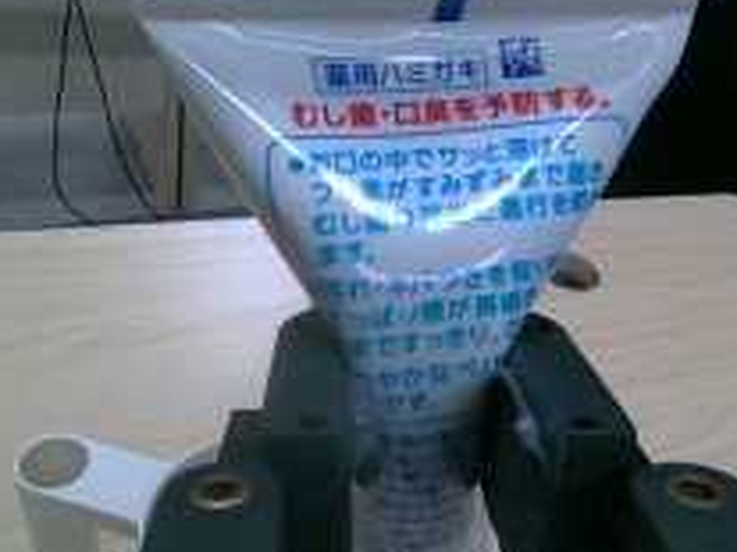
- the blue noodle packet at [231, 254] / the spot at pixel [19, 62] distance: Blue noodle packet not found
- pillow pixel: Not in the image
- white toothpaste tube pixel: [443, 215]
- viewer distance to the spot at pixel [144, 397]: 38 cm
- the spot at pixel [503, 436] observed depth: 9 cm
